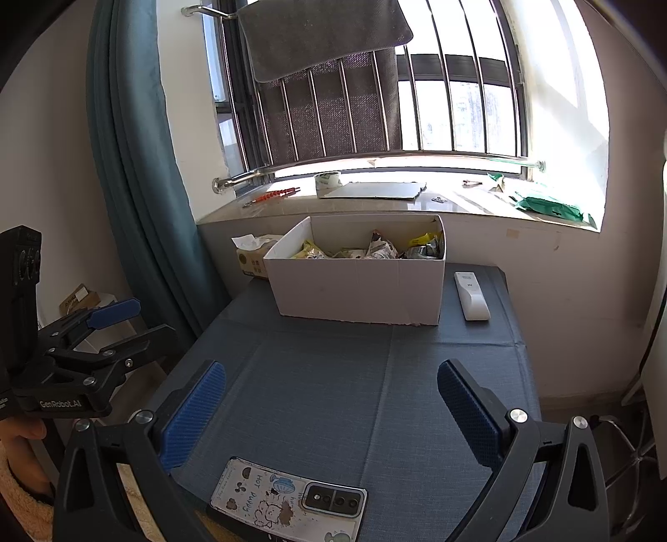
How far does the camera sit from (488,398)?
68mm

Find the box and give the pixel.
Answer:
[359, 292]

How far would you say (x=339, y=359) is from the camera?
0.365 meters

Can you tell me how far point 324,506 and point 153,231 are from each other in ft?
2.543

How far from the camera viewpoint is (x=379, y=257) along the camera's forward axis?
0.432 metres

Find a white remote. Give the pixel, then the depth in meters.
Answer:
(471, 296), 0.391 meters

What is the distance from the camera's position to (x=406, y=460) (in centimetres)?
22.2

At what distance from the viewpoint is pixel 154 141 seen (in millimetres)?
495

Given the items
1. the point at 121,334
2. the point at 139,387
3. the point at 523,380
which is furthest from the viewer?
the point at 139,387

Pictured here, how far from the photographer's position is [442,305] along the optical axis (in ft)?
1.398

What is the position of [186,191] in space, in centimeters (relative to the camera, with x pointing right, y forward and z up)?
(-44.0, 66.6, 29.7)

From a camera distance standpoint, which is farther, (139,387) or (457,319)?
(139,387)

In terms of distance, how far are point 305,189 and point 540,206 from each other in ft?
2.453

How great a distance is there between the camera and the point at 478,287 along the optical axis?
0.416 meters

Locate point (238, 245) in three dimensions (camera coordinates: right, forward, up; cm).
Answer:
(-20.9, 56.5, 9.9)

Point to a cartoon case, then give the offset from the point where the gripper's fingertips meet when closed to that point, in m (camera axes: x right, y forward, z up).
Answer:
(288, 496), offset (-0.043, 0.067, -0.178)

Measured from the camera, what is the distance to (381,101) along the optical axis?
739 millimetres

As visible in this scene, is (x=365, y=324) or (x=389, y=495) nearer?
(x=389, y=495)

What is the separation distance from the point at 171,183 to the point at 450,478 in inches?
33.74

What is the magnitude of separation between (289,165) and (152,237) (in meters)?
0.634

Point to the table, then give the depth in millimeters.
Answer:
(334, 375), 342 millimeters
